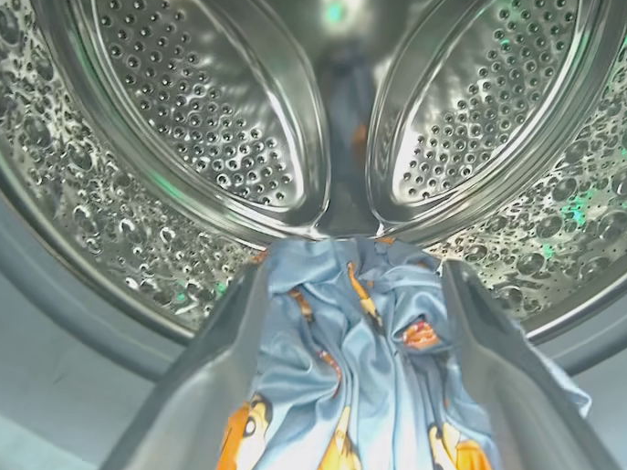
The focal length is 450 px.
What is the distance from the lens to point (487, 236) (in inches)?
16.71

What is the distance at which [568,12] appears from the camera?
0.39 metres

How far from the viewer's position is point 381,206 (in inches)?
19.40

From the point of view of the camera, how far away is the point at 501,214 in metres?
0.44

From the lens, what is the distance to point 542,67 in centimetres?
41.0

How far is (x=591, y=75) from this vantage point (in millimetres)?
378

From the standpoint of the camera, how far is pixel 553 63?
40.5 cm

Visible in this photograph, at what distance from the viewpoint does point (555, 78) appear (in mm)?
407

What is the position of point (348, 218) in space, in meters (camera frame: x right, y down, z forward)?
(0.037, -0.018, 0.482)

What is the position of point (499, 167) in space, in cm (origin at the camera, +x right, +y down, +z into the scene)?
(19.2, -7.0, 45.0)

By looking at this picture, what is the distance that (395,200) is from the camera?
49.3 centimetres

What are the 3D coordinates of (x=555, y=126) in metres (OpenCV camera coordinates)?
(0.230, -0.104, 0.409)
